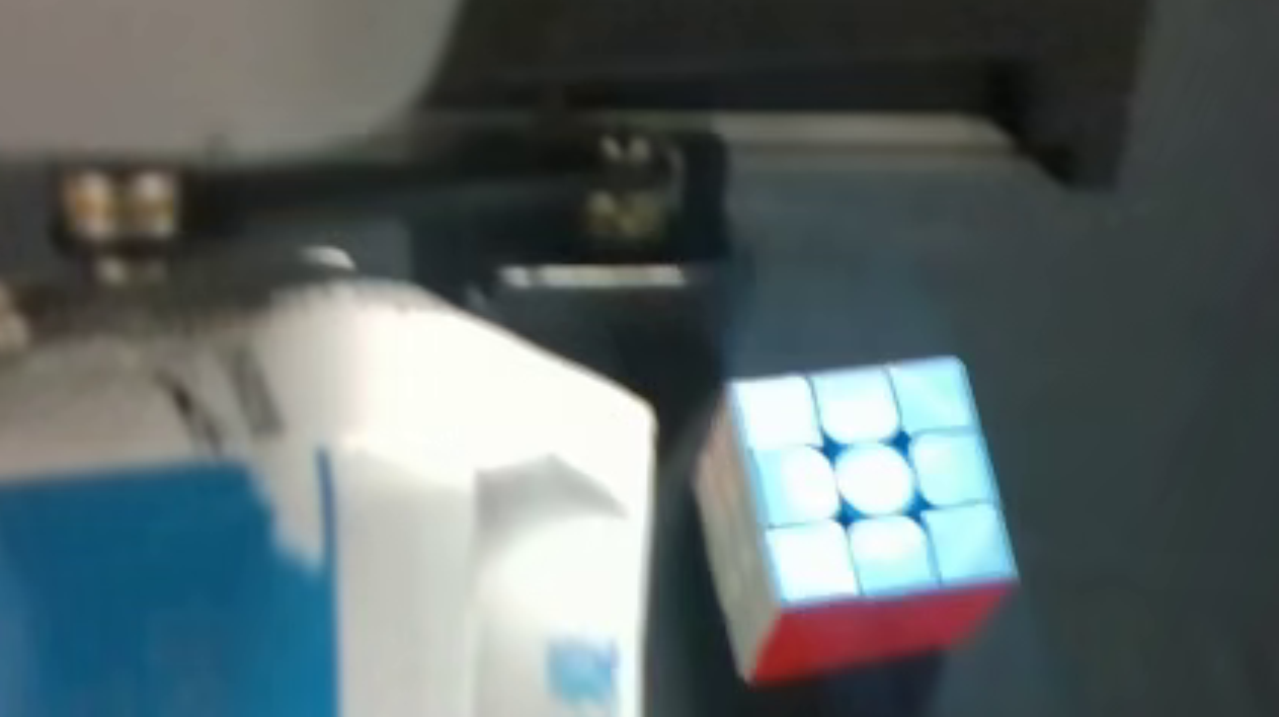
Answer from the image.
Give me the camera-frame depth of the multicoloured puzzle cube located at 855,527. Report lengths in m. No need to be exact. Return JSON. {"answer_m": 0.41}
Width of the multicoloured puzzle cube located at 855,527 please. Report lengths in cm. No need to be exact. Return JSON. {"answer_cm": 7}
